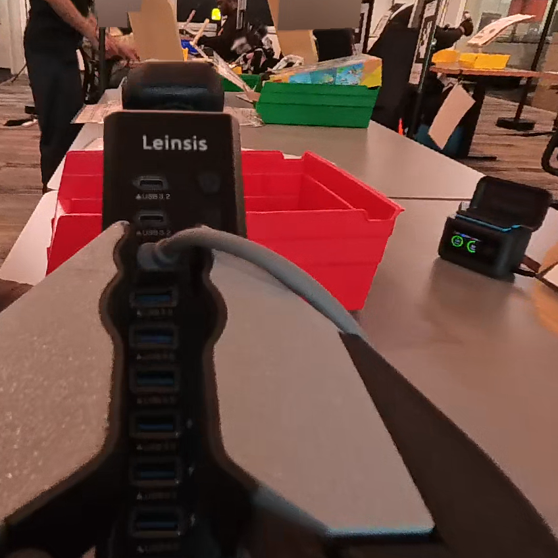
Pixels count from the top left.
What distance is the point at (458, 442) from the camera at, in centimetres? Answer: Maybe 8.2 centimetres.
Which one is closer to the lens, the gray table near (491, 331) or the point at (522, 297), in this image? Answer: It's the gray table near (491, 331).
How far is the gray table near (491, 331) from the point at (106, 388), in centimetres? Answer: Roughly 48.4 centimetres in a straight line.
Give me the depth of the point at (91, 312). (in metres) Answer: 0.094 metres or so.
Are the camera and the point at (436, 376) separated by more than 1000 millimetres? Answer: No
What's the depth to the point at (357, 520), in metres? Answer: Depth: 0.069 metres.
